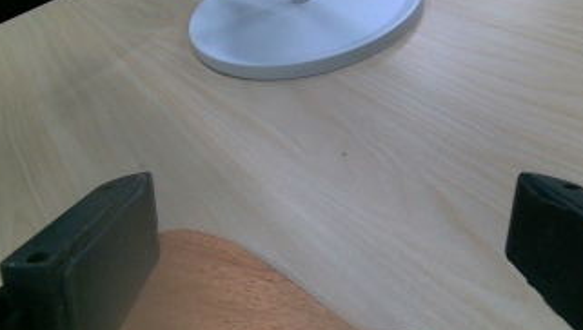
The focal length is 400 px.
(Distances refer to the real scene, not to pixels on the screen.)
Question: Between pixel (380, 89) and pixel (358, 144), what's the distance? Use a full sentence.
Answer: The distance separating pixel (380, 89) and pixel (358, 144) is roughly 51 mm.

Question: Can you tell if pixel (445, 38) is more than 160 mm away from the camera? True or false?
Answer: true

Question: Which is closest to the camera between pixel (415, 249) and pixel (424, 162)? Use a full sentence.
Answer: Weighing pixel (415, 249) against pixel (424, 162) for camera distance, the nearer is pixel (415, 249).

Question: I need the actual distance from pixel (444, 276) to pixel (415, 249), not the on-screen one. Use a full sentence.
Answer: The 3D distance between pixel (444, 276) and pixel (415, 249) comes to 17 mm.

Question: Which is nearer to us in this shot, pixel (380, 89) or pixel (456, 263)? Use a full sentence.
Answer: Between pixel (380, 89) and pixel (456, 263), the one more in the foreground is pixel (456, 263).

Question: distance from camera to pixel (358, 144)? Use a full sentence.
Answer: Seen from the camera, pixel (358, 144) lies at a depth of 232 mm.

Question: How far away from the viewer does pixel (444, 276) sit? Use a full sentence.
Answer: The image puts pixel (444, 276) at a depth of 168 mm.

